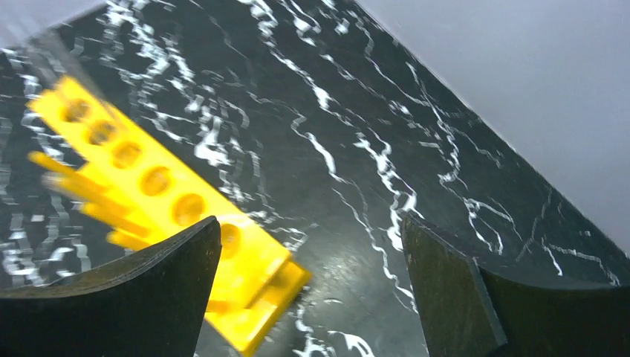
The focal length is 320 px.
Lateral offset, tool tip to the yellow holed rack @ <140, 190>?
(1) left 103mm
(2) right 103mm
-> (1) left 103mm
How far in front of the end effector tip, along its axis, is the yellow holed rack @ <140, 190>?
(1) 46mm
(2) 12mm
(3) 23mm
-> (1) 46mm
